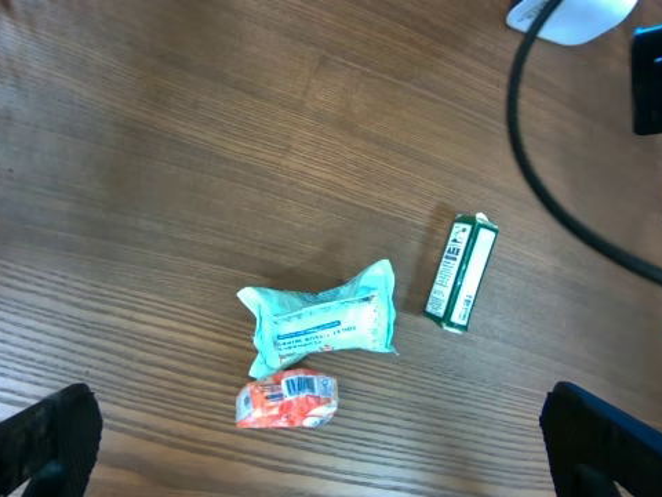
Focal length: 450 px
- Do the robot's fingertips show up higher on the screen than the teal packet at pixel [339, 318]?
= no
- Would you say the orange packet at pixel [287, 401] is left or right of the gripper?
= left
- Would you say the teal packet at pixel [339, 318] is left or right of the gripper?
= right
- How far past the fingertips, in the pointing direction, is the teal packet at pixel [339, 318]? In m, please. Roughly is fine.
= 0.21
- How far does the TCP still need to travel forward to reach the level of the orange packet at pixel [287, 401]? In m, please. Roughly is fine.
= 0.18
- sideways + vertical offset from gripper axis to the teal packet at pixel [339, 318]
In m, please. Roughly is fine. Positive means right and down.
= [0.01, 0.12]
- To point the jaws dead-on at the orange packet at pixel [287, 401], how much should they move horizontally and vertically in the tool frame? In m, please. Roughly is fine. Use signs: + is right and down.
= [-0.03, 0.17]
